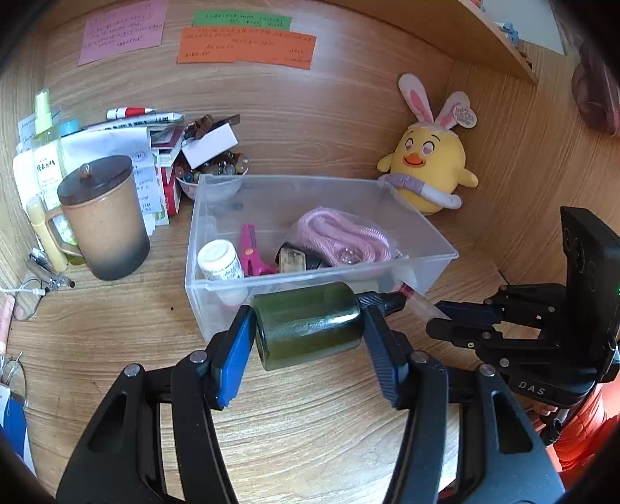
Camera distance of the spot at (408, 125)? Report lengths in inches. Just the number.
17.0
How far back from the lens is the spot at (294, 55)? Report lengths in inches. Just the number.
10.9
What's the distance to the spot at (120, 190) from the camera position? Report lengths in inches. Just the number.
6.3
